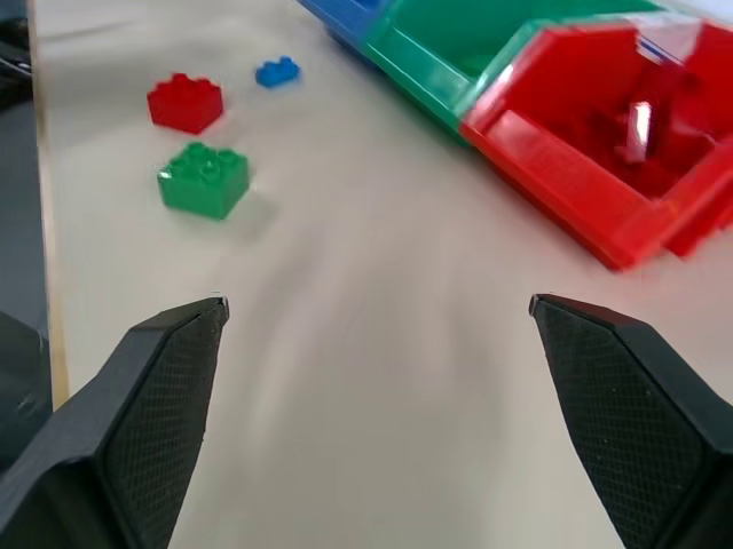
need width of the green block at (204,180)
Answer in inches. around 1.6 inches
Given the green block at (204,180) and the red block at (184,103), return the one farther from the camera. the red block
